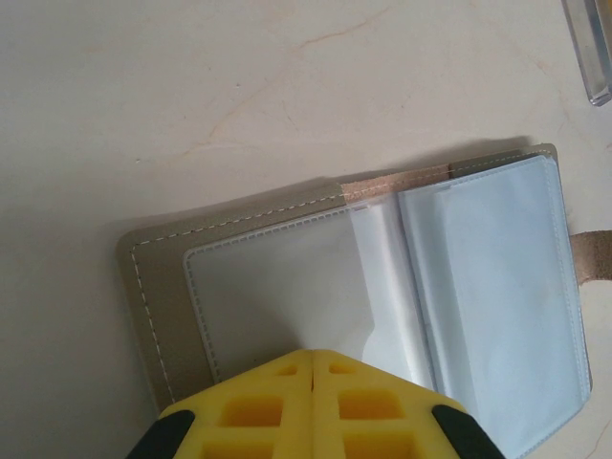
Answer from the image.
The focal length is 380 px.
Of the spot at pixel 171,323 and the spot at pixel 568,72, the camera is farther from the spot at pixel 568,72.
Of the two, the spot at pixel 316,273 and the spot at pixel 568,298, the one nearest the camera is the spot at pixel 316,273.
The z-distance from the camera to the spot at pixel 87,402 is 8 centimeters.
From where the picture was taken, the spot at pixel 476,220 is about 12 centimeters away.
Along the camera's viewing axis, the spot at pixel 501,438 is 12 centimeters out.
